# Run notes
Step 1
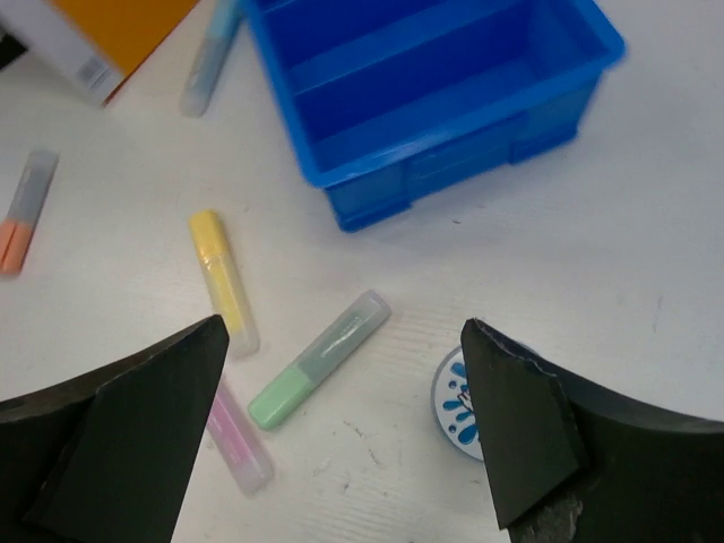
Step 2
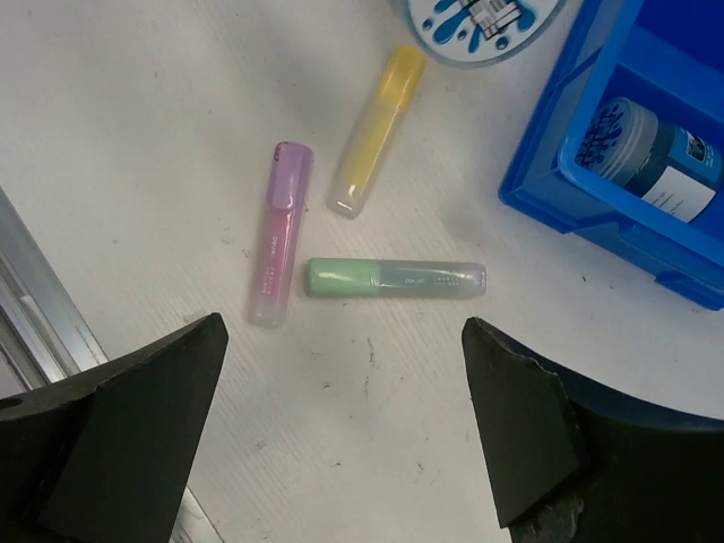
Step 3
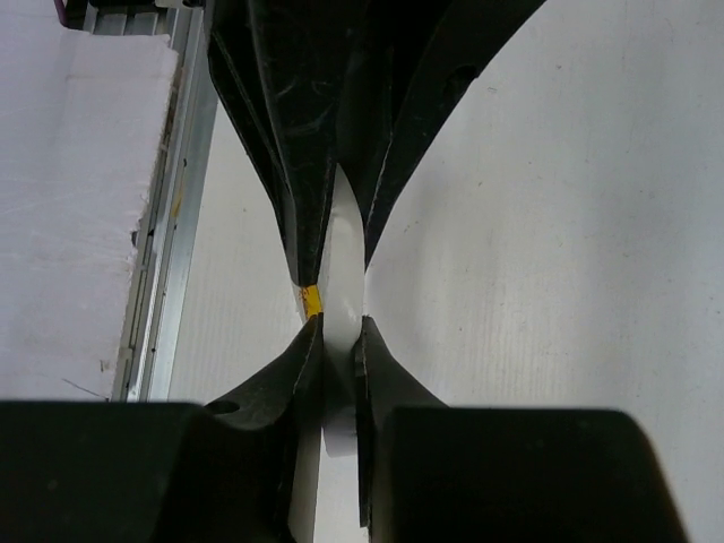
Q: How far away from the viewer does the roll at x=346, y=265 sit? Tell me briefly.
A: The depth is 12.5 centimetres.
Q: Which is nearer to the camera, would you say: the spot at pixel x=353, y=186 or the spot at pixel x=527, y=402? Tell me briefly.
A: The spot at pixel x=353, y=186, by the look of it.
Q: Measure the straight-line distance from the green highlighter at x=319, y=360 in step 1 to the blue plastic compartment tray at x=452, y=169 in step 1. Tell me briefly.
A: Straight line: 15.9 centimetres.
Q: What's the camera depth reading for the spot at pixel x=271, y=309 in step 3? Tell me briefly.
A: 30.8 centimetres or so.
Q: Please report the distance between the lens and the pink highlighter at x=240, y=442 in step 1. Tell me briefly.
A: Depth: 29.2 centimetres.
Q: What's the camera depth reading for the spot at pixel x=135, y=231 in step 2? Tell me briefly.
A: The spot at pixel x=135, y=231 in step 2 sits about 28.0 centimetres away.
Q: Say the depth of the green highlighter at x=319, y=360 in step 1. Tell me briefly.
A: 29.6 centimetres, roughly.
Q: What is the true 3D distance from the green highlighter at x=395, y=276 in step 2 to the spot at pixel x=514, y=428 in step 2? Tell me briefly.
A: ~18.6 centimetres
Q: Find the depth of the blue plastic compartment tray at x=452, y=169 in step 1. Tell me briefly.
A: I'd say 30.6 centimetres.
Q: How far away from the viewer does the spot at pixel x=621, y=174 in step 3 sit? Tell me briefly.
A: Maybe 27.6 centimetres.
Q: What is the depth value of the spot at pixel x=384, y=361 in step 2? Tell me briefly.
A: I'd say 29.5 centimetres.
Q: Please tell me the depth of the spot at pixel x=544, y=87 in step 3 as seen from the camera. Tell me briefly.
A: About 29.2 centimetres from the camera.
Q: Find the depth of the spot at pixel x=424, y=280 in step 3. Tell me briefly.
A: Roughly 29.1 centimetres.
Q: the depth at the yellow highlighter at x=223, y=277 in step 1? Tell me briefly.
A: The camera is 32.6 centimetres from the yellow highlighter at x=223, y=277 in step 1.
